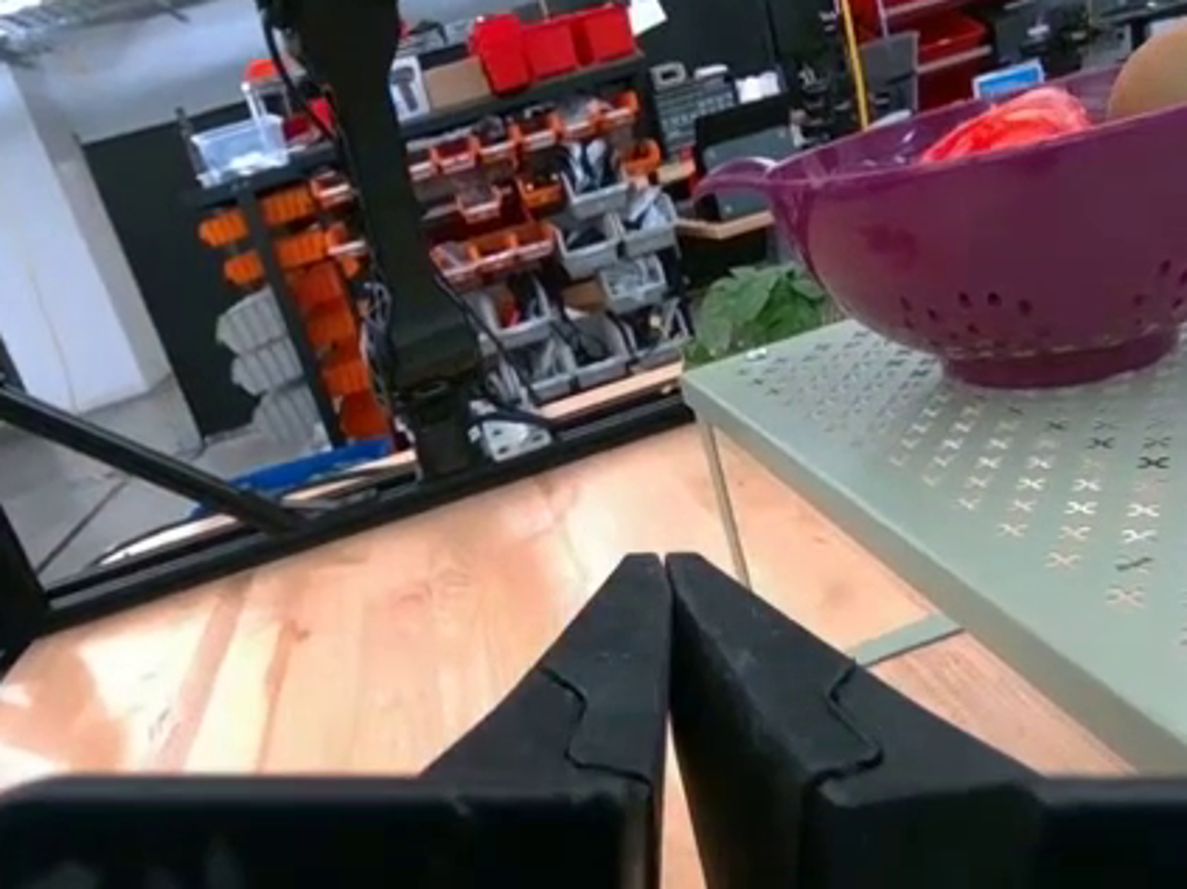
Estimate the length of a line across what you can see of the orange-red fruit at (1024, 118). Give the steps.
Actual span ≈ 4.0 cm
Edges: (930, 146), (1078, 103)
Span in pixels = √((1078 - 930)² + (146 - 103)²) = 154 px
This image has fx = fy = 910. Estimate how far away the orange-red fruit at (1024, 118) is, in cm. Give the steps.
Depth = focal length · actual span / span in pixels = 910 · 4.0 / 154 = 23.6 cm
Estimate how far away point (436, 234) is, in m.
2.35
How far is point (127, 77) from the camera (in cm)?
447.4
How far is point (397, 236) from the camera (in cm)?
66.0
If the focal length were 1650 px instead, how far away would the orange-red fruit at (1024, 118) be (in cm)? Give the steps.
Depth = focal length · actual span / span in pixels = 1650 · 4.0 / 154 = 42.9 cm
